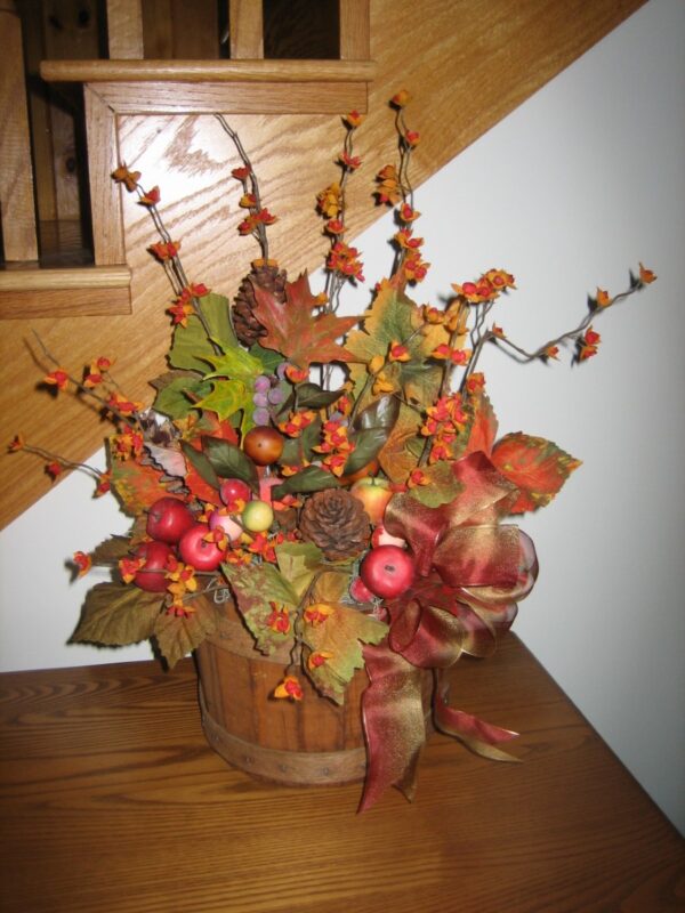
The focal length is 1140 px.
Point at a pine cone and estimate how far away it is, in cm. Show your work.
Position in the image: (249, 303)
Edge pixels: (240, 340), (271, 266)
Size in the image = sqrt((271 - 240)^2 + (340 - 266)^2) = 80 px
Real size ≈ 6.3 cm
Distance from the camera = focal length * real size / size in the image = 1140 * 6.3 / 80 = 89.8 cm
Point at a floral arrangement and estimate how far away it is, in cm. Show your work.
Position in the image: (324, 474)
Edge pixels: (222, 120), (370, 799)
Size in the image = sqrt((370 - 222)^2 + (799 - 120)^2) = 695 px
Real size ≈ 53.4 cm
Distance from the camera = focal length * real size / size in the image = 1140 * 53.4 / 695 = 87.6 cm
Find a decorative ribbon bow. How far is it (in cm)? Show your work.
Position in the image: (442, 620)
Edge pixels: (370, 805), (490, 462)
Size in the image = sqrt((490 - 370)^2 + (805 - 462)^2) = 363 px
Real size ≈ 27.8 cm
Distance from the camera = focal length * real size / size in the image = 1140 * 27.8 / 363 = 87.3 cm
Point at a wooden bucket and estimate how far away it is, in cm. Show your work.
Position in the image: (275, 720)
Edge pixels: (195, 656), (364, 770)
Size in the image = sqrt((364 - 195)^2 + (770 - 656)^2) = 204 px
Real size ≈ 16.4 cm
Distance from the camera = focal length * real size / size in the image = 1140 * 16.4 / 204 = 91.6 cm
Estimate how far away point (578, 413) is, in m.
1.243
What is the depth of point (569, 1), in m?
1.034
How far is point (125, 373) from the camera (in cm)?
101.1
